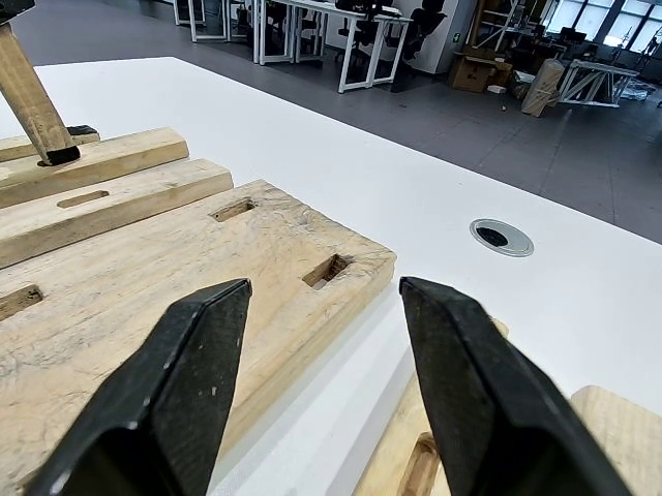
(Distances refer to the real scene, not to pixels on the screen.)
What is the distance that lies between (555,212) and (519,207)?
42 millimetres

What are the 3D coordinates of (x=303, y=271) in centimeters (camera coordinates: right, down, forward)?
(-1.4, 0.2, 19.0)

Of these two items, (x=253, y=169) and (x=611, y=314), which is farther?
(x=253, y=169)

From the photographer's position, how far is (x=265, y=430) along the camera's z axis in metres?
0.144

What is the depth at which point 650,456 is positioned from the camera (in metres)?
0.138

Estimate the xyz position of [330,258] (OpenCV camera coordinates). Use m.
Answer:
(0.002, -0.006, 0.203)

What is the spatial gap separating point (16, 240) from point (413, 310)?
0.754ft

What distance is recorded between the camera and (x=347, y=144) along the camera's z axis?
41.7cm

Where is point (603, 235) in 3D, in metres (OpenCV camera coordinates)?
(0.287, -0.034, 0.326)

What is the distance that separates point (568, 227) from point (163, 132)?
0.426 m

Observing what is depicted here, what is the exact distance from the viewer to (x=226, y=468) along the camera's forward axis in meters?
0.132

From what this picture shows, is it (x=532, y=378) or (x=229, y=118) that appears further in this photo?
(x=229, y=118)

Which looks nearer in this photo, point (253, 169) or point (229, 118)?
point (253, 169)

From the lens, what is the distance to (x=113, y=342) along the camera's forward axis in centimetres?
13.8

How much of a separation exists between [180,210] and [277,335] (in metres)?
0.124

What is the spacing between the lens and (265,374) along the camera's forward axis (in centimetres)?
13.7

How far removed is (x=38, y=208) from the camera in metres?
0.205

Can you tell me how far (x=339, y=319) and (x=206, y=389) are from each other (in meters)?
0.114

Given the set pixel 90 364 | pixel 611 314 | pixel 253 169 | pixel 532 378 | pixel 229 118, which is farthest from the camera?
pixel 229 118

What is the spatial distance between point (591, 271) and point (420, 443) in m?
0.249

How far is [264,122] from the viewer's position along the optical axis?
43.2cm

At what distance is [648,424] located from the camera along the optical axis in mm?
150

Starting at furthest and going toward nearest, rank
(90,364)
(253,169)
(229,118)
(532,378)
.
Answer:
(229,118) > (253,169) > (90,364) > (532,378)
